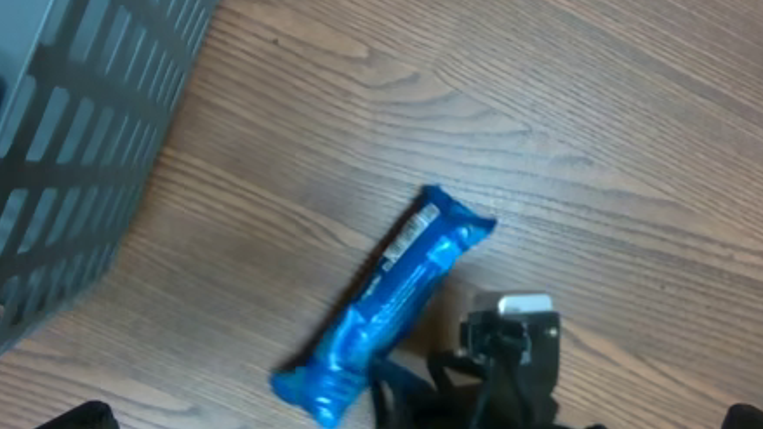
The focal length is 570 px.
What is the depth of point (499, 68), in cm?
41.7
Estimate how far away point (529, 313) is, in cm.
29.9
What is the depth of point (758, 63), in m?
0.442
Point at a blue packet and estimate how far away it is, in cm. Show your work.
Pixel: (447, 228)
Edge pixels: (301, 405), (460, 203)
Span in the image = √((460 - 301)² + (405 - 203)²) = 257 px
Physical span ≈ 17.9 cm
Depth = focal length × physical span / span in the image = 570 × 17.9 / 257 = 39.7 cm
